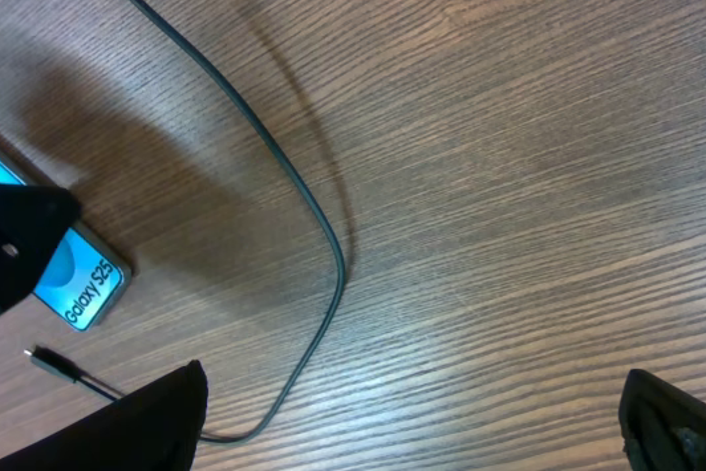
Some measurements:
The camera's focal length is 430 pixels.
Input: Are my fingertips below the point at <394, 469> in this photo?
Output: No
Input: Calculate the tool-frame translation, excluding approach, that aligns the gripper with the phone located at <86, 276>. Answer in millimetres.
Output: Left by 194 millimetres, then down by 58 millimetres
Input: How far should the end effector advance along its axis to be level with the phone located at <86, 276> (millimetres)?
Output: 144 millimetres
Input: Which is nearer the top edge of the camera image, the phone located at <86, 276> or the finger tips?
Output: The phone located at <86, 276>
